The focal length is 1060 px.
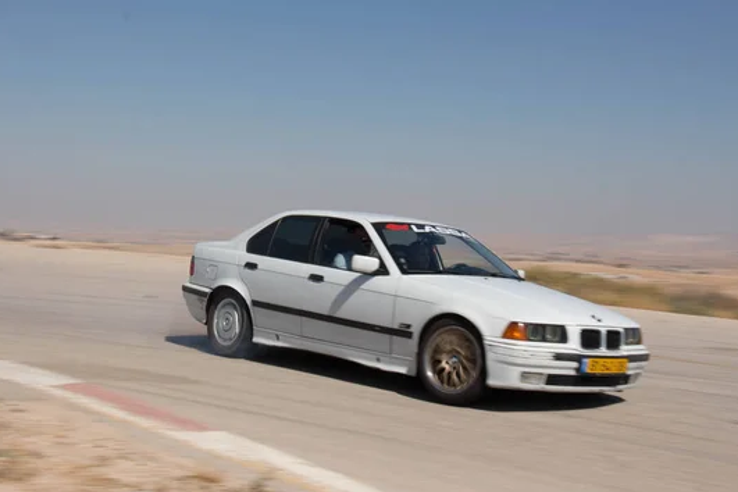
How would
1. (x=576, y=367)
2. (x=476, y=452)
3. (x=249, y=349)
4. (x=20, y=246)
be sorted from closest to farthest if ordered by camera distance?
1. (x=476, y=452)
2. (x=576, y=367)
3. (x=249, y=349)
4. (x=20, y=246)

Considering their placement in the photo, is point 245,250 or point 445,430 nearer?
point 445,430

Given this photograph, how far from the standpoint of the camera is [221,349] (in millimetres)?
10789

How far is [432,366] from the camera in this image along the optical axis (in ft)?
28.9

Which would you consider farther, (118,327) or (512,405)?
(118,327)

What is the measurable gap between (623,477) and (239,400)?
312cm

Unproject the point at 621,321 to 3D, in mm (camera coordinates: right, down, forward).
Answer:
(2140, 641, 9000)

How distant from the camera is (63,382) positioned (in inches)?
332

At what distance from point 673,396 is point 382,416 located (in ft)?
10.7

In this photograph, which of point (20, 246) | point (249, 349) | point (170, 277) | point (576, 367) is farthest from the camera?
point (20, 246)

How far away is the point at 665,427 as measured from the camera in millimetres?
8245

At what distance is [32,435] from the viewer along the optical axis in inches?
243

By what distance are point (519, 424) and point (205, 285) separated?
4244 mm

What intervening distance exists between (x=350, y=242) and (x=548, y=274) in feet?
68.8

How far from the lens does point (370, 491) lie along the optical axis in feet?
18.8

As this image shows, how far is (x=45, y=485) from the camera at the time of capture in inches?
203

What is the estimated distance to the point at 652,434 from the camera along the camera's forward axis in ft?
26.0

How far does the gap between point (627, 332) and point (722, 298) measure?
18633mm

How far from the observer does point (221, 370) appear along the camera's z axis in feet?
32.3

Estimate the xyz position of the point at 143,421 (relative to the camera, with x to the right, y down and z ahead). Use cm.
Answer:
(-149, 117, 703)

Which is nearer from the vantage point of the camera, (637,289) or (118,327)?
(118,327)

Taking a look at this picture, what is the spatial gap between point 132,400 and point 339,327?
2270 mm

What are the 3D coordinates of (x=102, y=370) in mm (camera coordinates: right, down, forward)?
(-2376, 1107, 9420)
